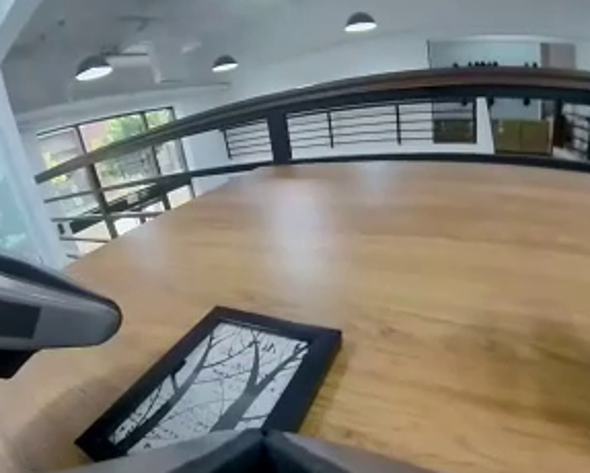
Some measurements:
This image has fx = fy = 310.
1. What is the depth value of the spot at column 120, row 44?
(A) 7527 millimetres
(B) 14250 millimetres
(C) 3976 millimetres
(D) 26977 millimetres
(C)
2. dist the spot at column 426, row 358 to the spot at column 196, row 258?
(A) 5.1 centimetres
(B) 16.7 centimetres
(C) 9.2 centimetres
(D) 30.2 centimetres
(D)
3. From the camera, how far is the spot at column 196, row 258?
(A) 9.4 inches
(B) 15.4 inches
(B)
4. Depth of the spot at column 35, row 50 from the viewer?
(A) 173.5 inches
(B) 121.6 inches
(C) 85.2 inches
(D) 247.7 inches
(B)
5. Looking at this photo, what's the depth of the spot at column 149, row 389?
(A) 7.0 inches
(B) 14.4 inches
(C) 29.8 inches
(A)
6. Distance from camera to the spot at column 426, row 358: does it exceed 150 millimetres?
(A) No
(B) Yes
(B)
